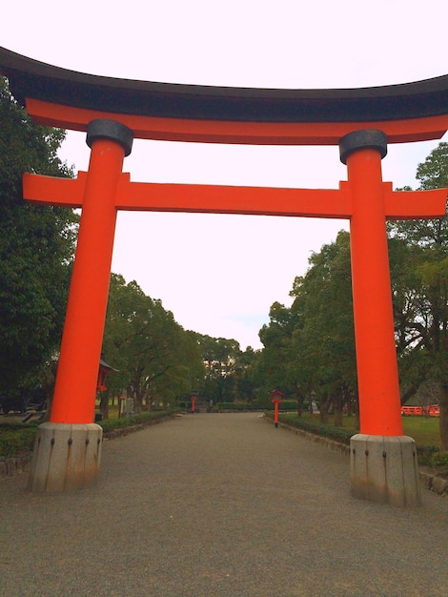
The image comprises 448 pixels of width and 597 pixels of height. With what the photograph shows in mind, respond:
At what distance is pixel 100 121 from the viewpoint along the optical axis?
7.81 metres

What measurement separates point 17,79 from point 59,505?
749cm

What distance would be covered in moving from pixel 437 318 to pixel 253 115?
783 cm

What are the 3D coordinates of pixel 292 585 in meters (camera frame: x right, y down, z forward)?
(0.61, 2.54, 3.47)

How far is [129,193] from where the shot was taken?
25.0ft

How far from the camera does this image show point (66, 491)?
6.25m

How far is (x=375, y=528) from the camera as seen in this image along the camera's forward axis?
198 inches

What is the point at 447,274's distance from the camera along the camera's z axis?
8.86 metres

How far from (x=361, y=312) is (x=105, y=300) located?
4.69 metres

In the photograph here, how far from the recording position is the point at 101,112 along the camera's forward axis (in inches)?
313

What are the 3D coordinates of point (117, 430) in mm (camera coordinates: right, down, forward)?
(-4353, 5407, 16016)

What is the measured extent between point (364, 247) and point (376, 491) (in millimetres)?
4159

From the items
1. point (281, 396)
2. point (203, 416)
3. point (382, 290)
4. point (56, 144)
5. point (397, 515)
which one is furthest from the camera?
point (203, 416)

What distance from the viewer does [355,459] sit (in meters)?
6.49

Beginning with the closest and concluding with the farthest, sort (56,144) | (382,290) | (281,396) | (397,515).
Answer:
(397,515), (382,290), (56,144), (281,396)

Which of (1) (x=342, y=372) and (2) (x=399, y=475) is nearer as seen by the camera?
(2) (x=399, y=475)

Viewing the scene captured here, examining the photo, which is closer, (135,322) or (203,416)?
(135,322)

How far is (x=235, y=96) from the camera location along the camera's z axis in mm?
7559

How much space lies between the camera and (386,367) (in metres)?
6.75

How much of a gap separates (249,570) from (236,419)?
3055cm

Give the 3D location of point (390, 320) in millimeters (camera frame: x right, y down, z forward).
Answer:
(2969, 400, 6980)

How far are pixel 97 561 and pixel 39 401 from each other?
96.9 ft
